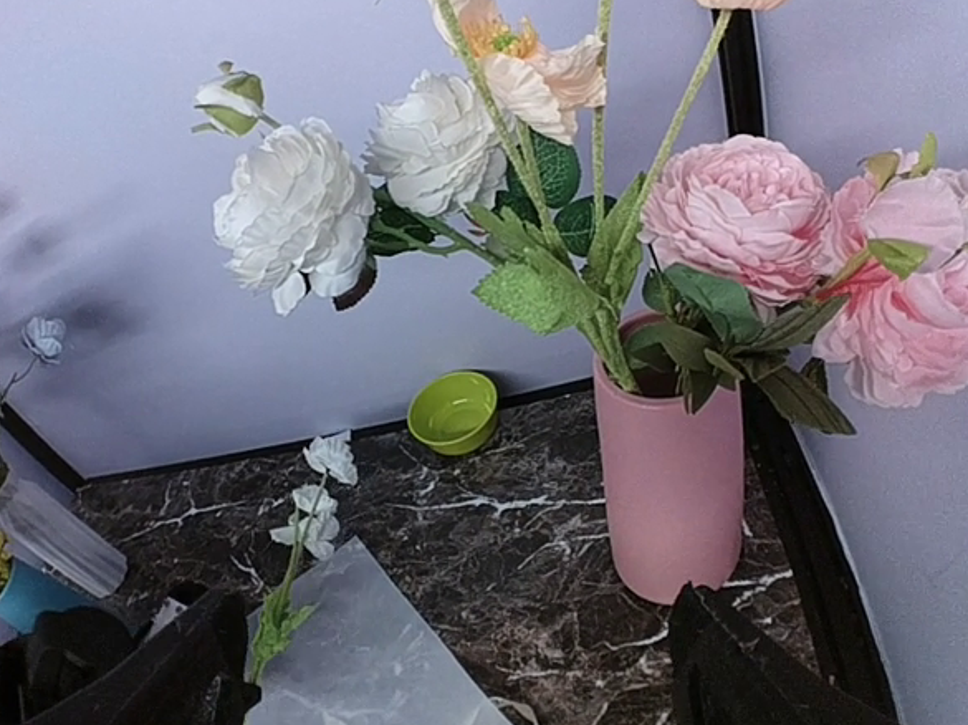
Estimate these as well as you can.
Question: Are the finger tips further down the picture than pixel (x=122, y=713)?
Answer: Nope.

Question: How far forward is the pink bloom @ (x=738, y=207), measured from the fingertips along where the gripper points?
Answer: Looks like 10.1 centimetres.

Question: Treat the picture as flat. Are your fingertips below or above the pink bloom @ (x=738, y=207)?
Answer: In the picture, the fingertips are below the pink bloom @ (x=738, y=207).

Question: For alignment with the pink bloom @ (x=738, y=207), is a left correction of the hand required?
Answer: Nope

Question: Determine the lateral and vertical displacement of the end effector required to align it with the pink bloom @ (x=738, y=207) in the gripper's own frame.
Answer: It's 8.8 centimetres right and 5.5 centimetres up.

